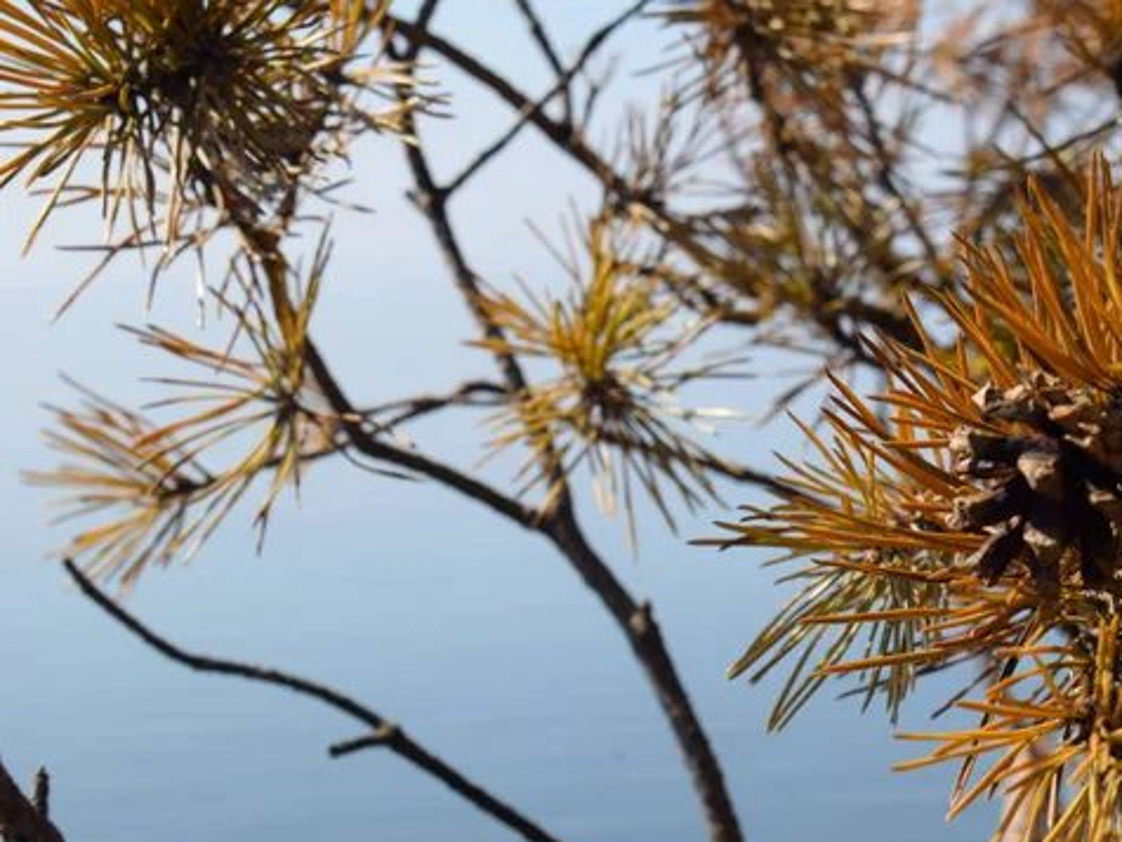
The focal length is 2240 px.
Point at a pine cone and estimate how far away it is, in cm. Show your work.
Location: (1050, 482)
Endpoints: (1038, 373), (1059, 581)
Apparent size = √((1059 - 1038)² + (581 - 373)²) = 209 px
True size ≈ 4.2 cm
Distance from the camera = focal length · true size / apparent size = 2240 · 4.2 / 209 = 45.0 cm
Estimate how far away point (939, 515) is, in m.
0.47
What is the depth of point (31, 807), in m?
0.56
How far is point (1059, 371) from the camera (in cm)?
45.1
